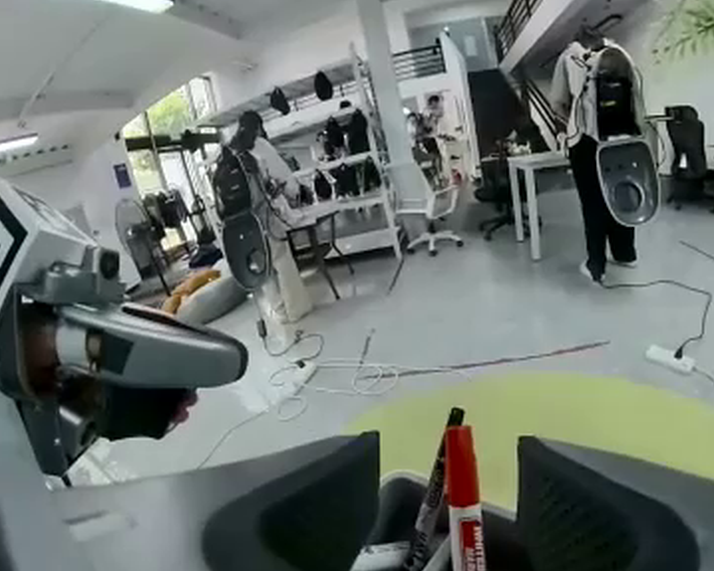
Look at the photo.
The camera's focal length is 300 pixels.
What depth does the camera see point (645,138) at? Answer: approximately 945 millimeters
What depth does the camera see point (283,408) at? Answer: approximately 1392 millimeters
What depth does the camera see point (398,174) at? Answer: approximately 2582 millimeters
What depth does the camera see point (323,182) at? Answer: approximately 2813 millimeters
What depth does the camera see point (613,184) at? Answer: approximately 1116 millimeters
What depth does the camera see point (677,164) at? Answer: approximately 1864 millimeters
